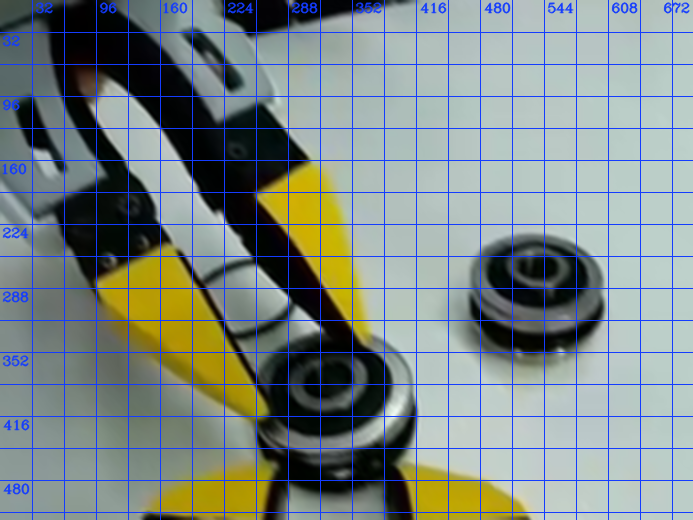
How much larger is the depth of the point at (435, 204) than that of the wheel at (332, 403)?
102 mm
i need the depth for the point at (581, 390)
139 mm
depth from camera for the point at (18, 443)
143 mm
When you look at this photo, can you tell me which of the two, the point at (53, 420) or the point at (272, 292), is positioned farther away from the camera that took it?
the point at (272, 292)
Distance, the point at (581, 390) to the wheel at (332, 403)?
71 mm
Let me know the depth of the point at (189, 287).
116 mm
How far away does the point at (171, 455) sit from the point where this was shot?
139 mm
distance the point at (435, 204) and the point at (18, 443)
188 mm
